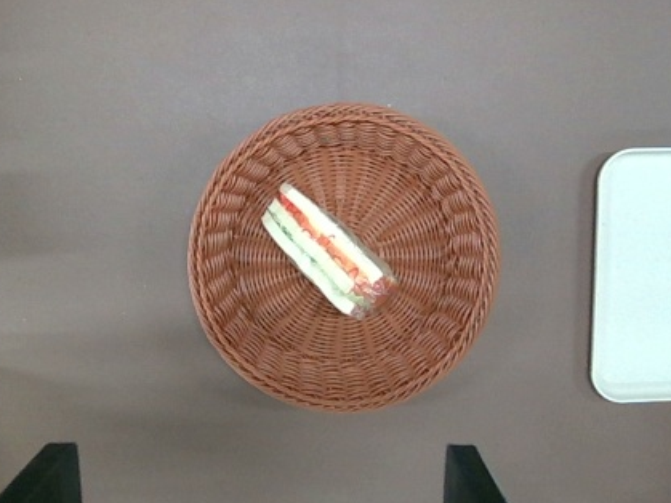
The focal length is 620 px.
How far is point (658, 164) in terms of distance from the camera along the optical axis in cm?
64.3

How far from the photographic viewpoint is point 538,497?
2.236ft

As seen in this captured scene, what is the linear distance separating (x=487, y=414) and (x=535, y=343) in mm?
91

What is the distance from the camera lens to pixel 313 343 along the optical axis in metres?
0.635

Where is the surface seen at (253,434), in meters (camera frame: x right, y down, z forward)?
(-0.088, 0.195, 0.657)

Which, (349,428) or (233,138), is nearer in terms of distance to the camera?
(233,138)

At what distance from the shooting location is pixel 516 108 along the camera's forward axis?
630mm

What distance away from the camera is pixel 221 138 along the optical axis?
61.9cm

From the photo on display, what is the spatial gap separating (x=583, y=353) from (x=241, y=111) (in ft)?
1.432

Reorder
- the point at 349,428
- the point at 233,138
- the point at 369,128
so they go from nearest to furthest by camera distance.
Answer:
the point at 369,128, the point at 233,138, the point at 349,428

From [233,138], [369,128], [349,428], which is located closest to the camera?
[369,128]

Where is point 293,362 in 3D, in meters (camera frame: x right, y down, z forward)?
(-0.042, 0.112, 0.622)

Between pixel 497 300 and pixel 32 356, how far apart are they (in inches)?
19.23

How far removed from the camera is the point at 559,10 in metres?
0.621

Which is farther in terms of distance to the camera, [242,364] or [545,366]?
[545,366]

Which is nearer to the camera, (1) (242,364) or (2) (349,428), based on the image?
(1) (242,364)

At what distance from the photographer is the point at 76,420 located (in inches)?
25.43

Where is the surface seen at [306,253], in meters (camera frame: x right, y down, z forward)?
(-0.026, 0.002, 0.554)

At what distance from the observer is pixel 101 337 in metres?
0.637

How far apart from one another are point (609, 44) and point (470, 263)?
0.858ft

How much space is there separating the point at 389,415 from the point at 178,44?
1.437 feet

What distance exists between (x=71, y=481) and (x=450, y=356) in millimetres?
494

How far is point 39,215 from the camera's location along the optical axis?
2.030 ft
